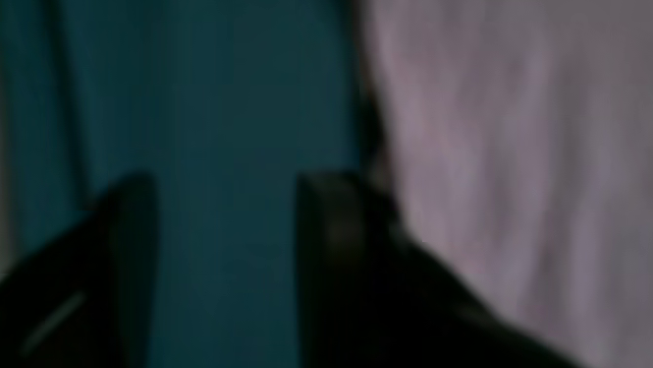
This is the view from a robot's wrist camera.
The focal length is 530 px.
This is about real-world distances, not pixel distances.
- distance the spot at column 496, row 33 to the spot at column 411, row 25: 3.2 centimetres
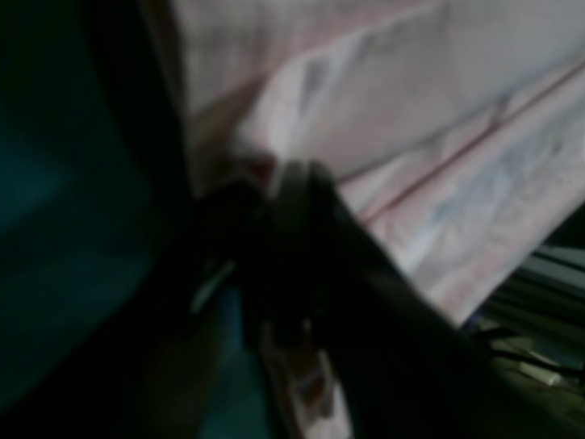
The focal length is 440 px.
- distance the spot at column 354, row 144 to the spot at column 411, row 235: 4.6 centimetres
